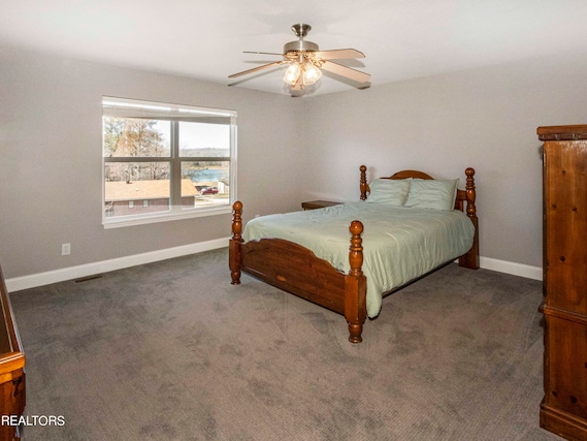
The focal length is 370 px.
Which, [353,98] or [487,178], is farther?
[353,98]

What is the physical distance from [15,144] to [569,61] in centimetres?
528

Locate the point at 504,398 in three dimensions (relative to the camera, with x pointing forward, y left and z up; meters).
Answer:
(1.91, -1.12, -0.94)

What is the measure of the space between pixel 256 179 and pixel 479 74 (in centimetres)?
314

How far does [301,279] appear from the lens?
3030 mm

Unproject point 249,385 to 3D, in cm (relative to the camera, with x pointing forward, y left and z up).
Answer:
(207, 25, -93)

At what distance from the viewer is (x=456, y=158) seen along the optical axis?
433cm

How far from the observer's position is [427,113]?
4.52m

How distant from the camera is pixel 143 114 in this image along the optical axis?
14.2 feet

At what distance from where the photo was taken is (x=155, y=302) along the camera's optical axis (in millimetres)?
3281

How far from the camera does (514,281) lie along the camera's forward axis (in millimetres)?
3737

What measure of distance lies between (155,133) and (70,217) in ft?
4.45

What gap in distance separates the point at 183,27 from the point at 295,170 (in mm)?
3351

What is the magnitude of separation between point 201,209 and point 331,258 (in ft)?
8.86

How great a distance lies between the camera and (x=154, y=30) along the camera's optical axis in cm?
292

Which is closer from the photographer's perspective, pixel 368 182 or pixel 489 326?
pixel 489 326

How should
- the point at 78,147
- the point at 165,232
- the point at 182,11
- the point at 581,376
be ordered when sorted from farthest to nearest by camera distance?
the point at 165,232
the point at 78,147
the point at 182,11
the point at 581,376

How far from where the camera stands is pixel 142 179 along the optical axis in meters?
4.48

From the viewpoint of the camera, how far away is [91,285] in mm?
3712

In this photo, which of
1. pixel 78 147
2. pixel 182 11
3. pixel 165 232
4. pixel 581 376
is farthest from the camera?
pixel 165 232

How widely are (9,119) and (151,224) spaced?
5.56ft

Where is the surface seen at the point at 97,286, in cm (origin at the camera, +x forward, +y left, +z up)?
(368, 194, -65)

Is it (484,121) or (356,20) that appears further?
(484,121)
